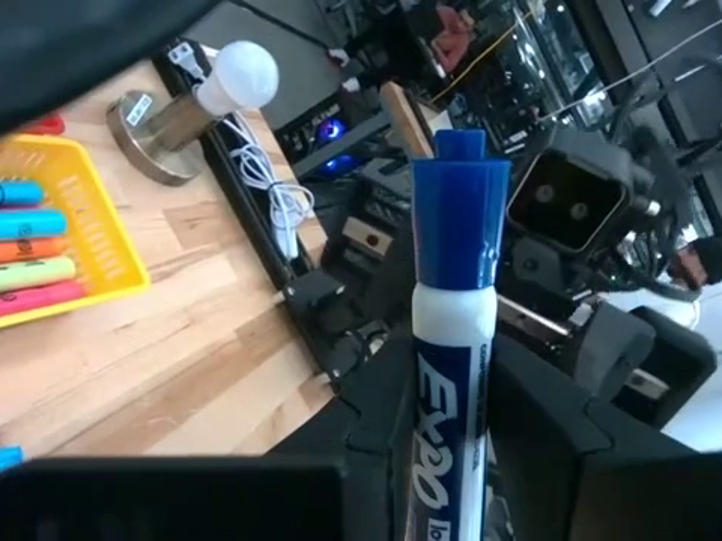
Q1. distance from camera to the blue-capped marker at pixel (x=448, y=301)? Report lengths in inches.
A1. 3.5 in

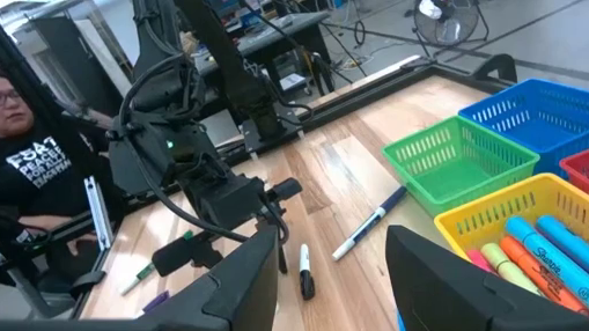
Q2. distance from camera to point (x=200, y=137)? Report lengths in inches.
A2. 16.4 in

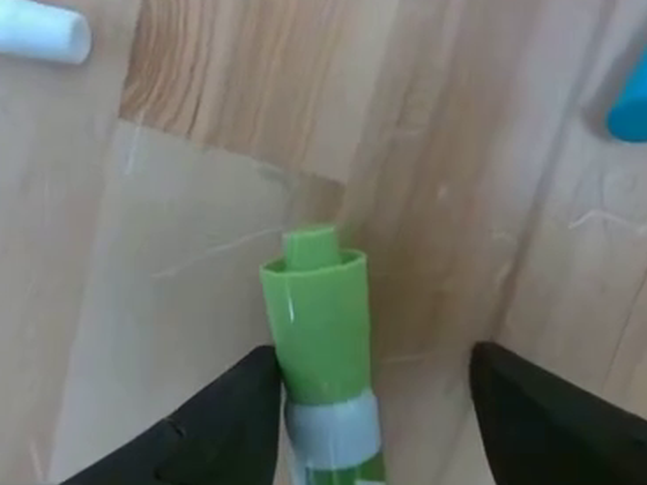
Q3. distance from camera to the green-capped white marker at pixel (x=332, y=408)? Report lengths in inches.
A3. 3.8 in

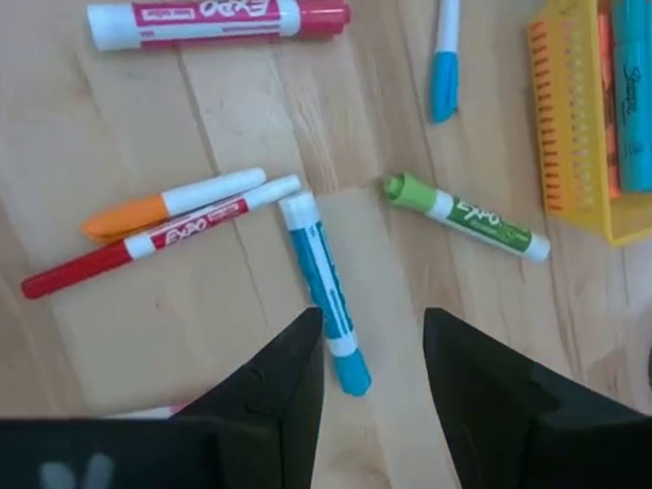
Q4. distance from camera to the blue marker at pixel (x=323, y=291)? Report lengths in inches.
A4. 9.3 in

